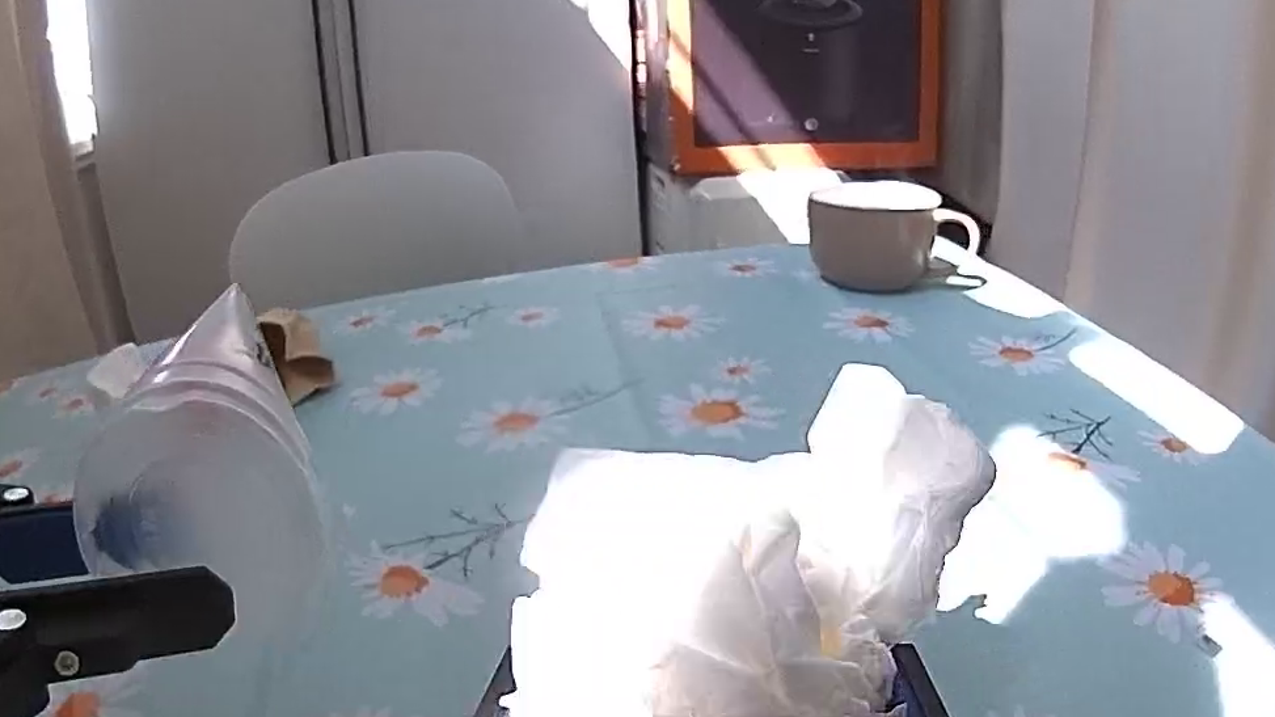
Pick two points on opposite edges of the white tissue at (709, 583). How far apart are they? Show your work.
Real size ~ 5.8 cm
Opposite edges: (540, 581), (937, 587)
Size in the image = sqrt((937 - 540)**2 + (587 - 581)**2) = 397 px
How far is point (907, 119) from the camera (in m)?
1.155
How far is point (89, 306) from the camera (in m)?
1.101
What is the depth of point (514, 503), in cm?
35.3
